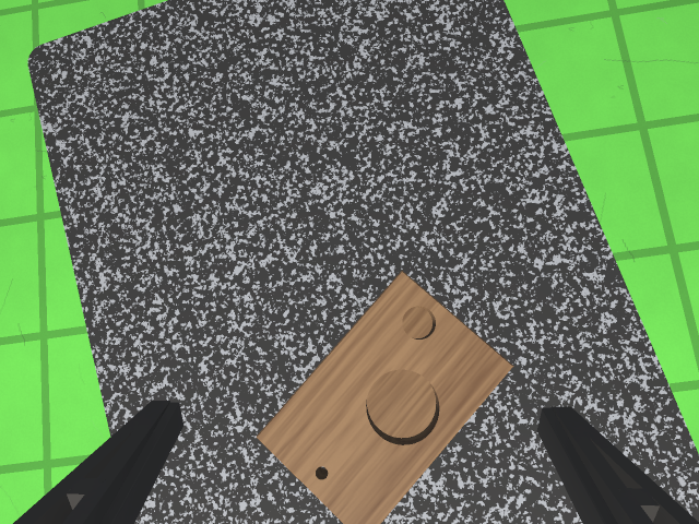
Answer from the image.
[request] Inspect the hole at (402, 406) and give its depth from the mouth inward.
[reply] ~1 centimetre
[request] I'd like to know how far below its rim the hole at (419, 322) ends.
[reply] ~1 centimetre
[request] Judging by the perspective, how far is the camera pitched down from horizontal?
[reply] ~81°
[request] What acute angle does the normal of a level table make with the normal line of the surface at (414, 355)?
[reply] ~0°
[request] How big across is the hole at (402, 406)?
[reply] ~3 centimetres
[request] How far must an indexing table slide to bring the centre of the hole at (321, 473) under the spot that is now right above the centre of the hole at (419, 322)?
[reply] ~7 centimetres
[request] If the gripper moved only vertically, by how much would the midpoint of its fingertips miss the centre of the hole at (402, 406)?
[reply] ~2 centimetres
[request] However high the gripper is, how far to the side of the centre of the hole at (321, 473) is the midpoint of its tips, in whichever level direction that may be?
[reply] ~4 centimetres
